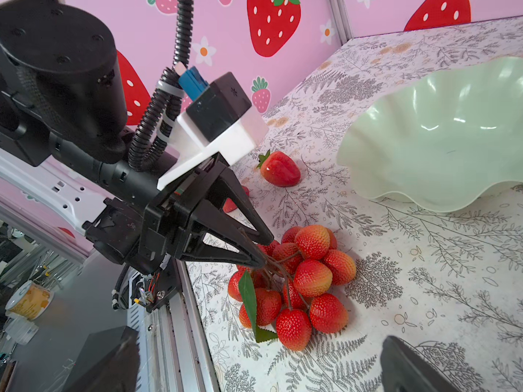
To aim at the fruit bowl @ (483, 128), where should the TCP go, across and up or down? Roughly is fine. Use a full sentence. The move is 11 inches to the right and 1 inch up.
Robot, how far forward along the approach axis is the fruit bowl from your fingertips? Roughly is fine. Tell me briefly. It's 10 inches.
